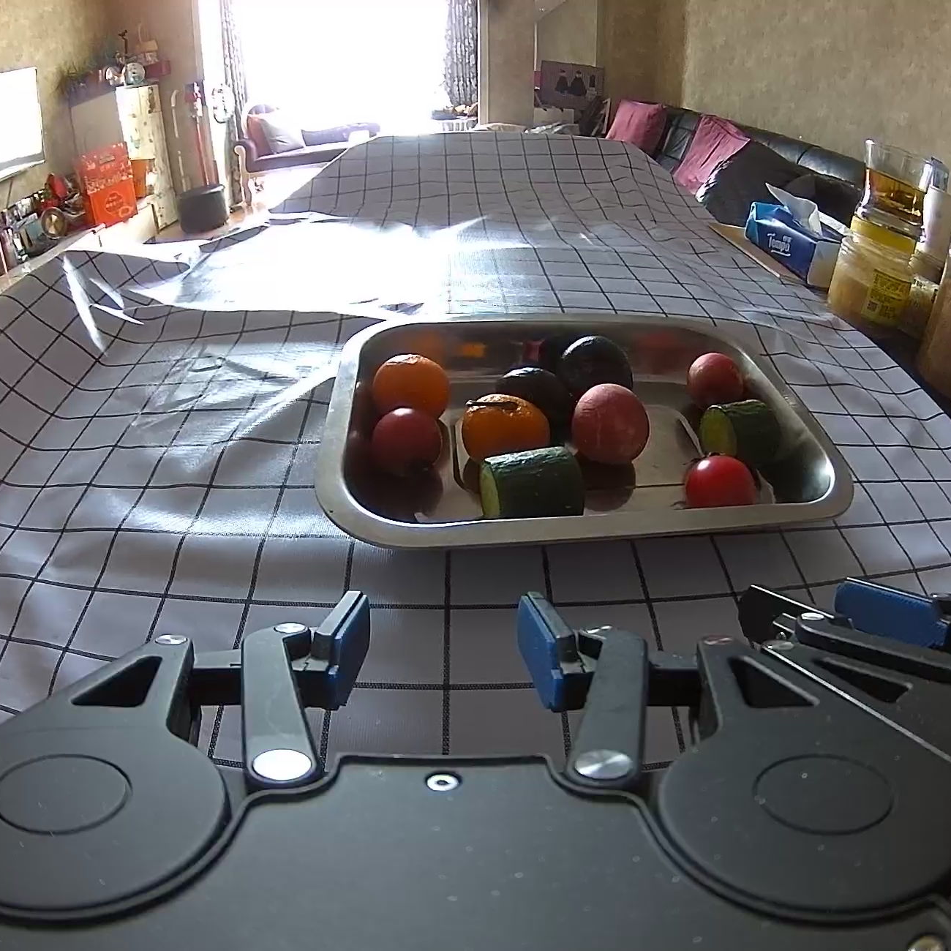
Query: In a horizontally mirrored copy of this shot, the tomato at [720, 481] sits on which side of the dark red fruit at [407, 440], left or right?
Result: left
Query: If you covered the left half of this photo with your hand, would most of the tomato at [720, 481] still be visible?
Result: yes
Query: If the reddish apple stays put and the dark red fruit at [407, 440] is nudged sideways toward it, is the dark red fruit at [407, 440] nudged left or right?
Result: right
